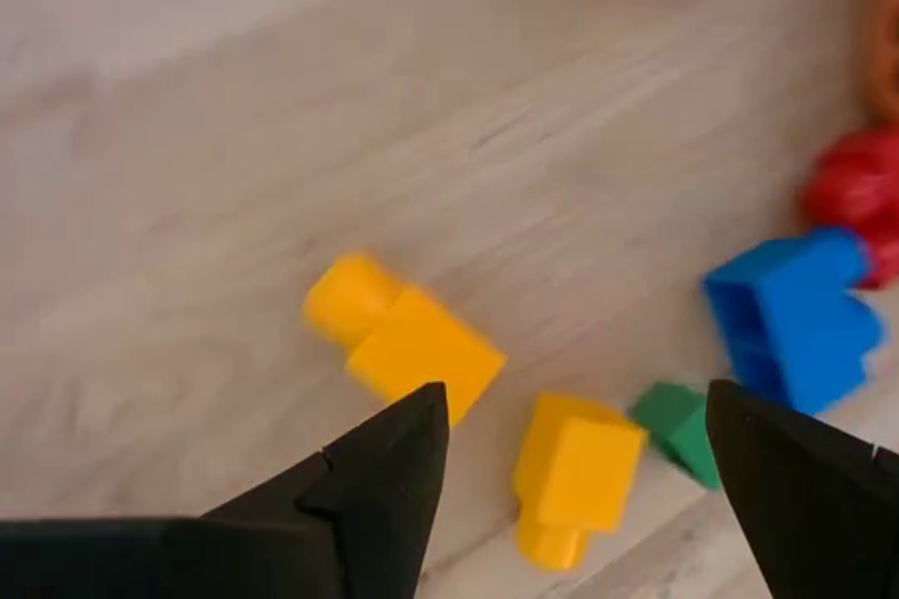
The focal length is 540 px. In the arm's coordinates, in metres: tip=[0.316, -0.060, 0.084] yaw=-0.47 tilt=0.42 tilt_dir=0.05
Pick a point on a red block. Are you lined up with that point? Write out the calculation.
Red block: pixel (869, 193)
Where the gripper would land: (470, 330)
Offset right in the image ≈ 0.160 m
Offset up in the image ≈ 0.048 m
Image right, in the arm's axes = (cos(yaw), sin(yaw)) = (cos(-0.47), sin(-0.47)) = (0.892, -0.453)
Image up, in the arm's axes = (-sin(yaw), cos(yaw)) = (0.453, 0.892)
Move = offset right × image right + offset up × image up = 0.160 × (0.892, -0.453) + 0.048 × (0.453, 0.892) = (0.164, -0.030) m
Goal = tip + move = (0.316, -0.060) + (0.164, -0.030) = (0.480, -0.090) m
Length of the move = √(0.164² + (-0.030)²) = 0.167 m
Lined up (within 0.02 m)? 0.167 ≥ 0.02, so no
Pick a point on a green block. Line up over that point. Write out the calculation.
Green block: pixel (670, 408)
Where the gripper would land: (470, 330)
Offset right in the image ≈ 0.083 m
Offset up in the image ≈ -0.038 m
Image right, in the arm's axes = (cos(yaw), sin(yaw)) = (cos(-0.47), sin(-0.47)) = (0.892, -0.453)
Image up, in the arm's axes = (-sin(yaw), cos(yaw)) = (0.453, 0.892)
Move = offset right × image right + offset up × image up = 0.083 × (0.892, -0.453) + (-0.038) × (0.453, 0.892) = (0.057, -0.071) m
Goal = tip + move = (0.316, -0.060) + (0.057, -0.071) = (0.373, -0.131) m
Length of the move = √(0.057² + (-0.071)²) = 0.091 m
Lined up before the move (within 0.02 m)? 0.091 ≥ 0.02, so no
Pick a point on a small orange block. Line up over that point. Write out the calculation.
Small orange block: pixel (573, 476)
Where the gripper would land: (470, 330)
Offset right in the image ≈ 0.037 m
Offset up in the image ≈ -0.057 m
Image right, in the arm's axes = (cos(yaw), sin(yaw)) = (cos(-0.47), sin(-0.47)) = (0.892, -0.453)
Image up, in the arm's axes = (-sin(yaw), cos(yaw)) = (0.453, 0.892)
Move = offset right × image right + offset up × image up = 0.037 × (0.892, -0.453) + (-0.057) × (0.453, 0.892) = (0.007, -0.068) m
Goal = tip + move = (0.316, -0.060) + (0.007, -0.068) = (0.323, -0.128) m
Length of the move = √(0.007² + (-0.068)²) = 0.068 m
Lined up before the move (within 0.02 m)? 0.068 ≥ 0.02, so no
